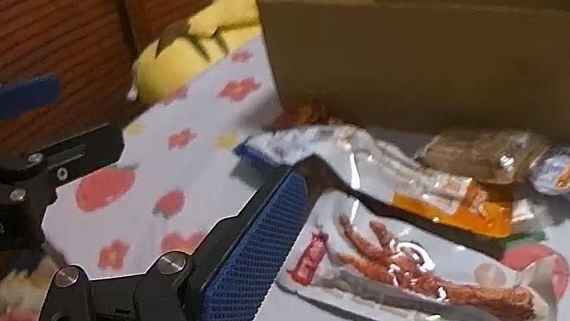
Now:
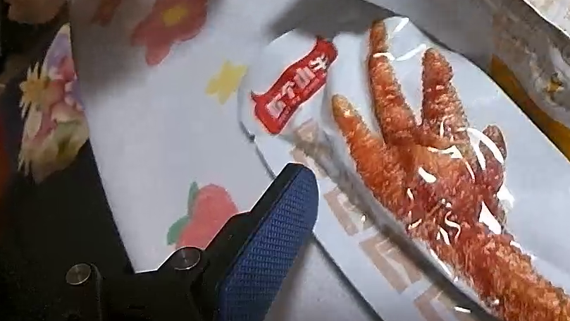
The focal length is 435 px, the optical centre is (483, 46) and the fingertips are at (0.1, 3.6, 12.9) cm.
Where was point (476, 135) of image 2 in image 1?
[407, 245]
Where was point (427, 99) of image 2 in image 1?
[380, 239]
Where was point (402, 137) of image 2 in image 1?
[378, 256]
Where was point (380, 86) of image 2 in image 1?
[357, 241]
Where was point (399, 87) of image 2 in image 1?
[365, 239]
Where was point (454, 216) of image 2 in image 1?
[414, 276]
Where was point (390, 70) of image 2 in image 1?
[358, 234]
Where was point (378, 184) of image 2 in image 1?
[377, 276]
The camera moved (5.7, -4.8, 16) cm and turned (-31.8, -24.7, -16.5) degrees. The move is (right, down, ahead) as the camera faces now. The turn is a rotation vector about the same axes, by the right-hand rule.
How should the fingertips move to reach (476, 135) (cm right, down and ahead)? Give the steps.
In image 1: (407, 245)
Lens distortion: too large to triangulate
Estimated depth ≈ 11.5 cm
Right of the camera = (x - centre x) · depth / focal length = (476 - 483) · 11.5 / 435 = -0.2 cm
Down from the camera = (y - centre y) · depth / focal length = (135 - 46) · 11.5 / 435 = 2.4 cm
Offset = (right, down, depth) - fingertips = (-0.2, 2.4, 11.5) - (0.1, 3.6, 12.9) = (-0.3, -1.2, -1.4) cm
Would closing now pinch that exact spot? maybe
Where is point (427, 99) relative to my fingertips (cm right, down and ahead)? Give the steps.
In image 1: (380, 239)
Lens distortion: too large to triangulate
Estimated depth ≈ 12.0 cm
Right of the camera = (x - centre x) · depth / focal length = (427 - 483) · 12.0 / 435 = -1.5 cm
Down from the camera = (y - centre y) · depth / focal length = (99 - 46) · 12.0 / 435 = 1.5 cm
Offset = (right, down, depth) - fingertips = (-1.5, 1.5, 12.0) - (0.1, 3.6, 12.9) = (-1.6, -2.1, -0.9) cm
Would closing now pinch that exact spot? no
